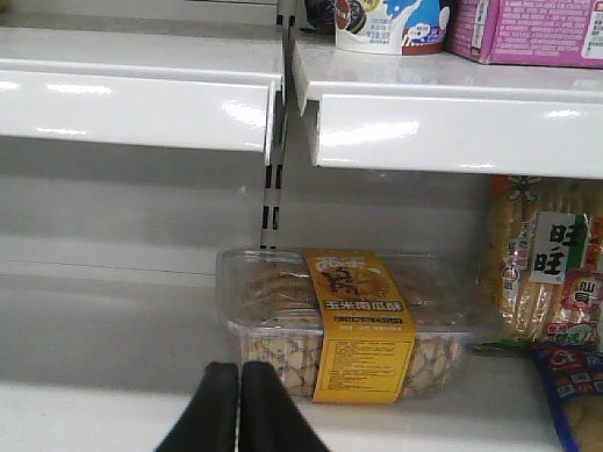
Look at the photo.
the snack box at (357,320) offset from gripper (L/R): right 9.7 centimeters
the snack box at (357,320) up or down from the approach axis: down
